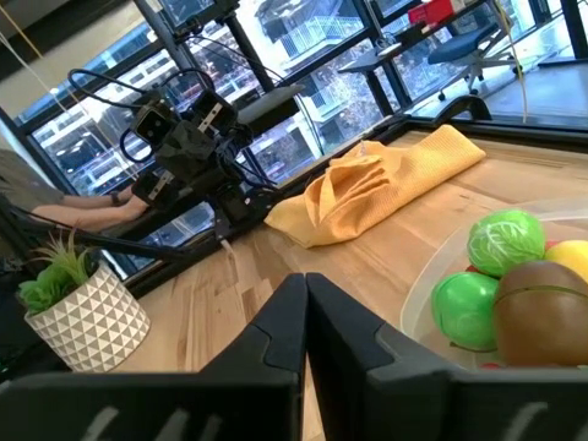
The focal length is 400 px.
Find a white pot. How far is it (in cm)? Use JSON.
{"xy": [93, 326], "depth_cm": 55.6}
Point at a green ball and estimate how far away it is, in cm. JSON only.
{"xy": [506, 243], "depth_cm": 26.1}
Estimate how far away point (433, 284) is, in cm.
31.4
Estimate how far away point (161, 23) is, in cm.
137.2
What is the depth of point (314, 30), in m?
3.679
